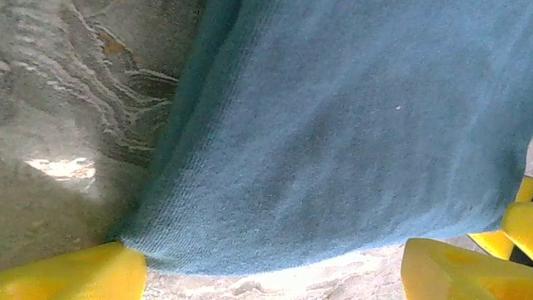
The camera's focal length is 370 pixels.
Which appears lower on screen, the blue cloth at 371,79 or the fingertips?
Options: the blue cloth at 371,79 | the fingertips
the fingertips
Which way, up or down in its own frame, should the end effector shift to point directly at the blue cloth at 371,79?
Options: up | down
up
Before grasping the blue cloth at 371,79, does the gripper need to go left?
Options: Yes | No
No
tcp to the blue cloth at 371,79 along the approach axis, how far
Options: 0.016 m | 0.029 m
0.029 m
